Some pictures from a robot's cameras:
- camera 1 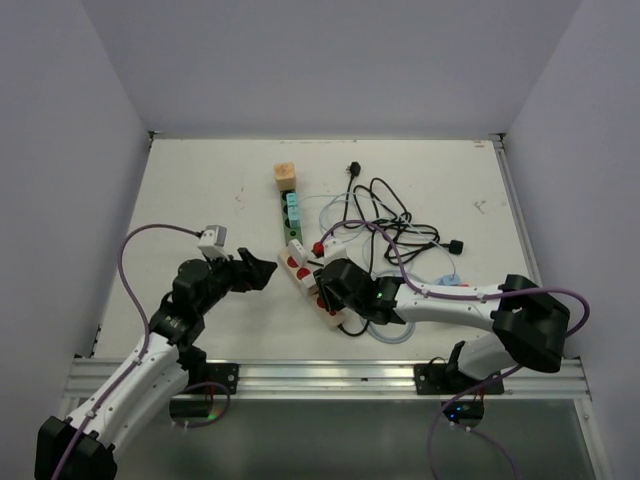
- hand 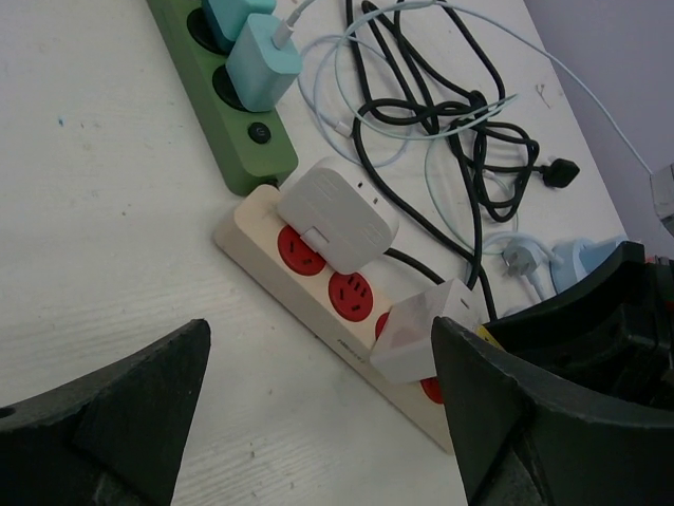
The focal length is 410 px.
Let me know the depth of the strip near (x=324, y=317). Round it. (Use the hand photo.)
around 26 cm
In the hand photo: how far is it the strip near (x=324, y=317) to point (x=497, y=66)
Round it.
around 50 cm
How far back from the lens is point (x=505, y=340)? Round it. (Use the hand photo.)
around 27 cm
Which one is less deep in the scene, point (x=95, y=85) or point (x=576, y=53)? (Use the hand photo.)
point (x=95, y=85)
